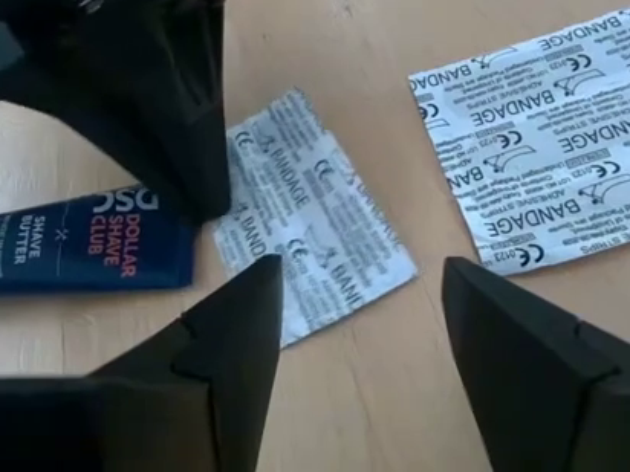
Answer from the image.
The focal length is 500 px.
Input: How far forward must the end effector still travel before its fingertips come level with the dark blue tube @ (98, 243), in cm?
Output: 5.9 centimeters.
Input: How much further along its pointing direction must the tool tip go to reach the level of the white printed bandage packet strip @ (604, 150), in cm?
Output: 5.3 centimeters.
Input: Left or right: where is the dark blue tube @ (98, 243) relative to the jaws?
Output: Left.
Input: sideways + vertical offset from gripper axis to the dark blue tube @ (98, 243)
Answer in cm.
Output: 8.8 centimeters left, 2.1 centimeters down.
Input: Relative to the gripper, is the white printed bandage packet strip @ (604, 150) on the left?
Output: No.
